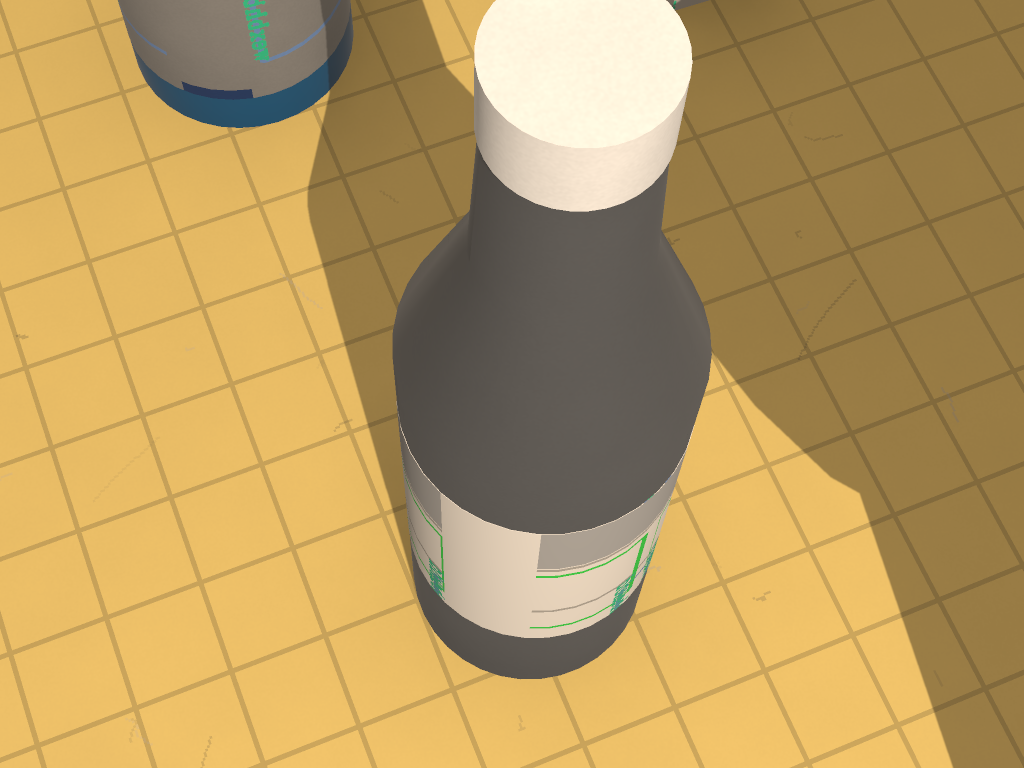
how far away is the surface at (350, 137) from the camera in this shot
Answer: Approximately 495 millimetres.
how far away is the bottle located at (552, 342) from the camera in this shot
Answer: Approximately 277 millimetres.
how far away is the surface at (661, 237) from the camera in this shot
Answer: Approximately 286 millimetres.
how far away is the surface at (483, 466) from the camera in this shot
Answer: Approximately 304 millimetres.
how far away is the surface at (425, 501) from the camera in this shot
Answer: Approximately 345 millimetres.
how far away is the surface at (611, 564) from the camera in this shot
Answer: Approximately 356 millimetres.
